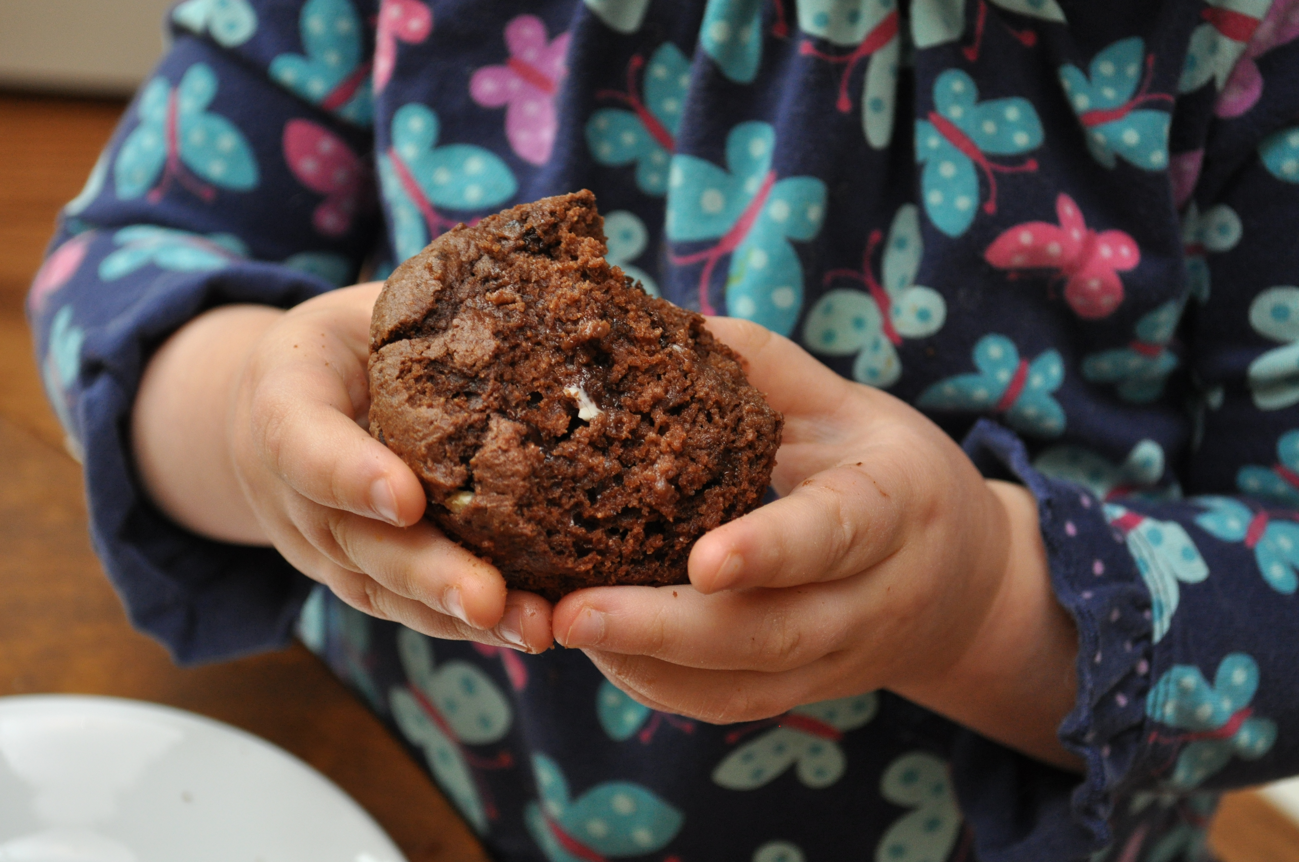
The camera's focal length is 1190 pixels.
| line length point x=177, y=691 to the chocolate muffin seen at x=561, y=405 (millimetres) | 154 |
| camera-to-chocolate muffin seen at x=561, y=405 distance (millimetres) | 193 |
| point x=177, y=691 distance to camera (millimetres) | 288 |
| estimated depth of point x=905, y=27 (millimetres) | 271 |
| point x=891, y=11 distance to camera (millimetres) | 267 |
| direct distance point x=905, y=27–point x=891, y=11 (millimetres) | 7 |
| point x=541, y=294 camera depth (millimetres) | 196 |
